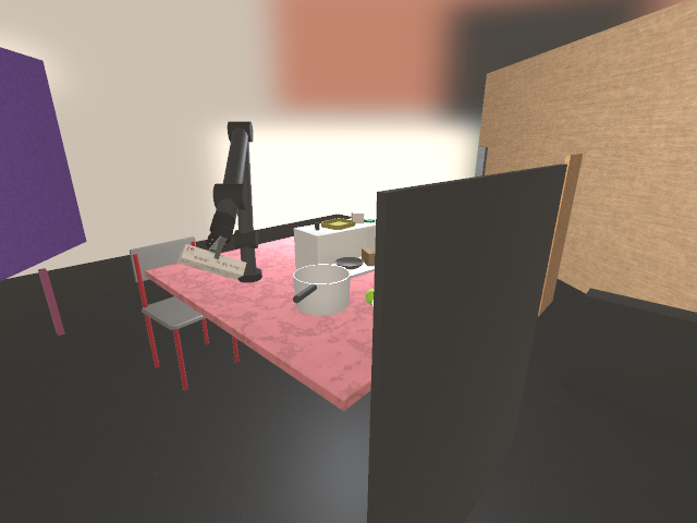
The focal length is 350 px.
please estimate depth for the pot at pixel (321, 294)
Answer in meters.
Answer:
1.16 m
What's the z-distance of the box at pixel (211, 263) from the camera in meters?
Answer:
0.94 m
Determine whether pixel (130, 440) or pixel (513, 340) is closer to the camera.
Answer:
pixel (513, 340)
